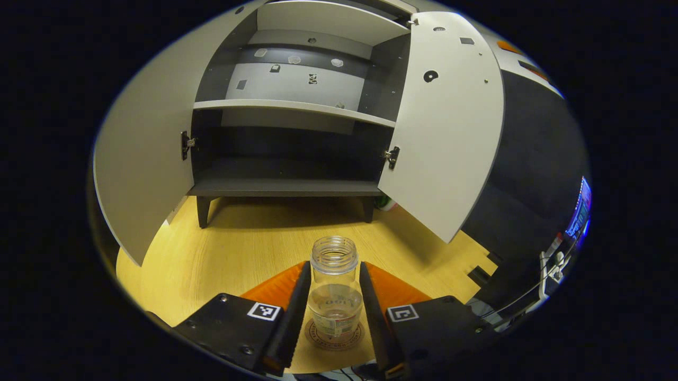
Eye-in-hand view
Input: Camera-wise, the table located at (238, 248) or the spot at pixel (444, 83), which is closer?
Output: spot at pixel (444, 83)
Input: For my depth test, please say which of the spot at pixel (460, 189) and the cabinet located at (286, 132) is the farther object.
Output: cabinet located at (286, 132)
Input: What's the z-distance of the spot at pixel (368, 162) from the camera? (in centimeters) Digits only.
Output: 49.5
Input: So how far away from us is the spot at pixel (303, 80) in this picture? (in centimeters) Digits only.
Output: 45.1
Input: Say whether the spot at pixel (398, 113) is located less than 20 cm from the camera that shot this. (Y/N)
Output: N.
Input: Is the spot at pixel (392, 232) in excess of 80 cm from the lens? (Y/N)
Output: N.
